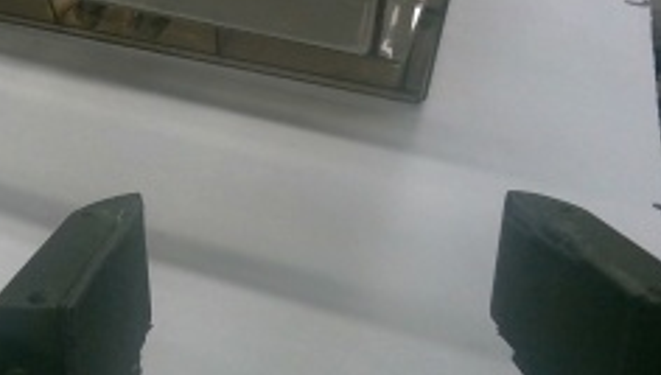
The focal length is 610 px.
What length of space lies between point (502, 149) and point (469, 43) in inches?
2.43

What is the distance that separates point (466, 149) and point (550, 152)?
0.030 metres

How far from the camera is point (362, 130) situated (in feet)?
0.748

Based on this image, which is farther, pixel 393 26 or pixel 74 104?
pixel 74 104

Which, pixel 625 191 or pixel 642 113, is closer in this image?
pixel 625 191

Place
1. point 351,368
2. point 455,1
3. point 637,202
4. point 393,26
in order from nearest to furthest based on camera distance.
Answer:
1. point 393,26
2. point 351,368
3. point 637,202
4. point 455,1

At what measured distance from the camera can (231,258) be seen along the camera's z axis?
7.34 inches

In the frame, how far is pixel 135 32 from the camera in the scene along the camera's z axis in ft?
0.811

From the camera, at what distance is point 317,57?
238mm

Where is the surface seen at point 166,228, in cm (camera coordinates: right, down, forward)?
(-5.3, 1.3, 19.2)

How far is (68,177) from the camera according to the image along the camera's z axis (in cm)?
20.3

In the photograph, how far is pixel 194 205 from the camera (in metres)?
0.199

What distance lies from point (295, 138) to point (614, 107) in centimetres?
12.3

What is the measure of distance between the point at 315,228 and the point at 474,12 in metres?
0.141

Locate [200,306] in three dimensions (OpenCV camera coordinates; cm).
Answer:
(-3.8, 3.5, 17.4)

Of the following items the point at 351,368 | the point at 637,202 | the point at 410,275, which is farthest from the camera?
the point at 637,202

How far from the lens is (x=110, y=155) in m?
0.211

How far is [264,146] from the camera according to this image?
219mm

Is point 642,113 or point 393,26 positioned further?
point 642,113

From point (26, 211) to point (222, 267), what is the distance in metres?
0.069

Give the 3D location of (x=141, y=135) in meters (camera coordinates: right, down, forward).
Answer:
(-0.069, -0.019, 0.218)

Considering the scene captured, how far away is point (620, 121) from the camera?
0.786 feet

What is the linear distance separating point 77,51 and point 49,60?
0.038ft
